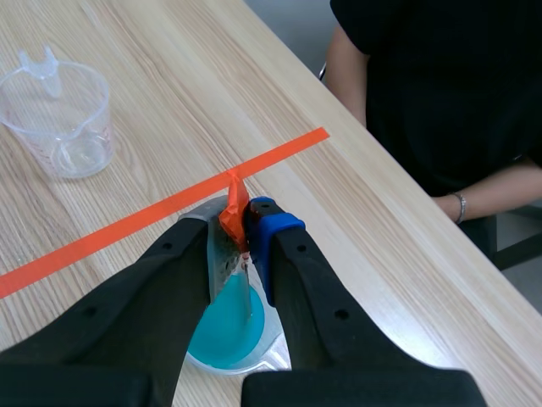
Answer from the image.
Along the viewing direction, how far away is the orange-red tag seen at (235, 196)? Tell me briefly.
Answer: The distance between the lens and the orange-red tag seen at (235, 196) is 12 centimetres.
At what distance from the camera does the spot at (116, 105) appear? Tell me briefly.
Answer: The distance between the lens and the spot at (116, 105) is 41 centimetres.
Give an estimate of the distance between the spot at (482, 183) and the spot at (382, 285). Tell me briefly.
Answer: The straight-line distance between the spot at (482, 183) and the spot at (382, 285) is 40 centimetres.
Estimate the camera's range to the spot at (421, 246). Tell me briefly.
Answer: Along the camera's viewing axis, the spot at (421, 246) is 42 centimetres out.
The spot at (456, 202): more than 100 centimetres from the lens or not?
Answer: no
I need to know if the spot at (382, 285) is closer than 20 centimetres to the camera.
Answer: no
